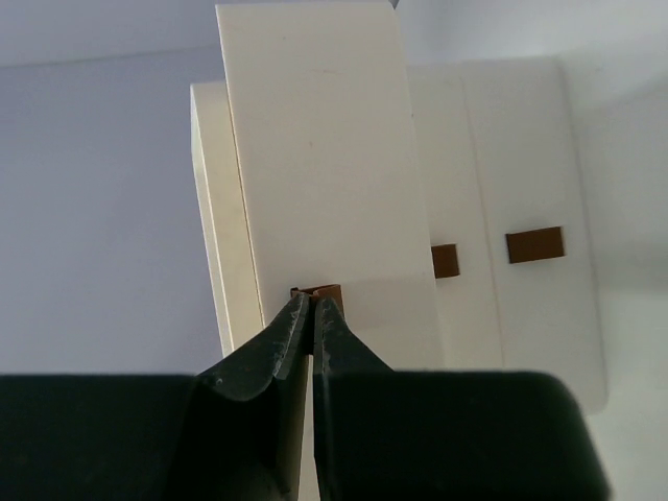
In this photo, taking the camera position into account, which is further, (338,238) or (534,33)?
(534,33)

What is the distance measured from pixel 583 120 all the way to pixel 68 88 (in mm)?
658

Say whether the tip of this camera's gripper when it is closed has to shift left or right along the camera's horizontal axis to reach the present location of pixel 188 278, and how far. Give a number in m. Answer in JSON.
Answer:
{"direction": "left", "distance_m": 0.205}

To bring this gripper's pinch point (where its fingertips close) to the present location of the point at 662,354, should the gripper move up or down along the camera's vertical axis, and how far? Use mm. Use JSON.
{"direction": "down", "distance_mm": 41}

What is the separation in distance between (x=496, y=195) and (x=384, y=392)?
10.21 inches

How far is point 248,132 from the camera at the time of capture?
0.169 m

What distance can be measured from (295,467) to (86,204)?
2.045 ft

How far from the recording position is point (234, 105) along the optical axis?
16.8 centimetres

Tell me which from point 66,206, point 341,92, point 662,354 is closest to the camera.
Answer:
point 341,92

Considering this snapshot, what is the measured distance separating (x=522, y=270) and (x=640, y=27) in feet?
0.491

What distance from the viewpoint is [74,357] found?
22.31 inches

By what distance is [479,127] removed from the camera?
266 mm

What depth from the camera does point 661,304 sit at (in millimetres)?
235

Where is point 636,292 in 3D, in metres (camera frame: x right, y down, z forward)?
(0.190, 0.022, 0.250)

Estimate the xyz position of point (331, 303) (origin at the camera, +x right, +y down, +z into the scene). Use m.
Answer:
(0.000, 0.015, 0.131)

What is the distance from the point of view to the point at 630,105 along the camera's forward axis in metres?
0.235

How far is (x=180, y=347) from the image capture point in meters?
0.596

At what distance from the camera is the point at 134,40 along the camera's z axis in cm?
56.5

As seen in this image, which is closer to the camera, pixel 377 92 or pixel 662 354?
pixel 377 92

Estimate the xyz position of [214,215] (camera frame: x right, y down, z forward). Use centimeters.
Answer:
(-6.7, -2.4, 23.7)

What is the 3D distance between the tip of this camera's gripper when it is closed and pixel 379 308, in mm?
41

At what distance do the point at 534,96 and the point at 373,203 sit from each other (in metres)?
0.180

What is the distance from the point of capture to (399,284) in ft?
0.594

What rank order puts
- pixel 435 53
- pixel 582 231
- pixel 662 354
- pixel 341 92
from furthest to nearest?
pixel 435 53 > pixel 582 231 > pixel 662 354 > pixel 341 92

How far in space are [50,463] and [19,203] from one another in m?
0.687

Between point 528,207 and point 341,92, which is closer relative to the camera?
point 341,92

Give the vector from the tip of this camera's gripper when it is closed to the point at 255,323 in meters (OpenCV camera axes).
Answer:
(-0.038, 0.022, 0.089)
